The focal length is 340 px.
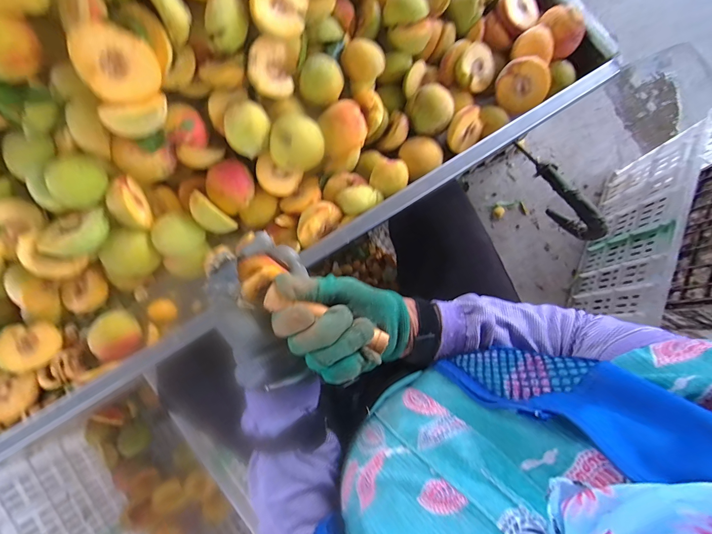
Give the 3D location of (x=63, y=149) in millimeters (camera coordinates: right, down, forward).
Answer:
(-333, -134, 382)

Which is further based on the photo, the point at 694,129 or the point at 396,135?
the point at 694,129

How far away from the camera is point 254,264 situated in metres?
0.321

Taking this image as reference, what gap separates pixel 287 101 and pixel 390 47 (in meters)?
0.174

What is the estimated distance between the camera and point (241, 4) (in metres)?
0.376

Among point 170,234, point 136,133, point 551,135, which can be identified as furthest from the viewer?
point 551,135

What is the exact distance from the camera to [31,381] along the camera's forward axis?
0.419m

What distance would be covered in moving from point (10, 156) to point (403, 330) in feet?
1.544

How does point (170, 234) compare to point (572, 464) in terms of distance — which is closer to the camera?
point (572, 464)

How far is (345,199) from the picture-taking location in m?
0.447

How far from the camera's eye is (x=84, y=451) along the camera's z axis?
0.767 metres

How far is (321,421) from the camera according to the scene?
0.323 meters

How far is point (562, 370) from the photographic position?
0.793ft

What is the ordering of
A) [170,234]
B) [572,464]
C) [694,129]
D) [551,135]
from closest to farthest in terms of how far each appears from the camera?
[572,464], [170,234], [694,129], [551,135]

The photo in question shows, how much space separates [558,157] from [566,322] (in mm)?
849

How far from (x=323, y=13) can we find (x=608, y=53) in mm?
416

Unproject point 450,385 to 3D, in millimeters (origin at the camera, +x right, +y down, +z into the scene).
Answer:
(81, 102, 289)

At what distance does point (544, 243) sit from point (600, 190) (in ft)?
0.874

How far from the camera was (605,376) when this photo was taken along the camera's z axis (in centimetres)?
22.1

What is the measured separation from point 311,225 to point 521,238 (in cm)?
71.7

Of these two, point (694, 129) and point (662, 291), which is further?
point (694, 129)

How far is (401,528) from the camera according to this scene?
0.710 ft

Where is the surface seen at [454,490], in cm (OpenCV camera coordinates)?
(6.4, 14.5, 21.6)
